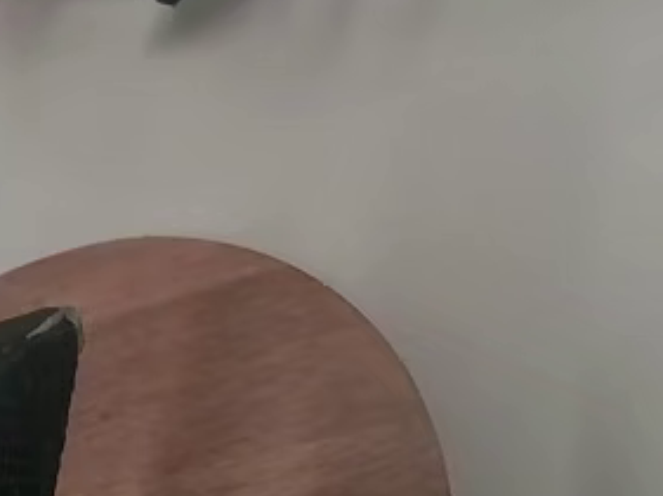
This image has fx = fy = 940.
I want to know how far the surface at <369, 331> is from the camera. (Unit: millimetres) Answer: 188 millimetres
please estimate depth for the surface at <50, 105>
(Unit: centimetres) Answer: 27.3 centimetres
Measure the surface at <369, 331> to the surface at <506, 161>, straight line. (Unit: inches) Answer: 2.4 inches
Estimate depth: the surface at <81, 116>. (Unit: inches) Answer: 10.5 inches
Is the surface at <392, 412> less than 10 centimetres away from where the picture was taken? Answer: No
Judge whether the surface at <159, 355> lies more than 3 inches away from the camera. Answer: Yes
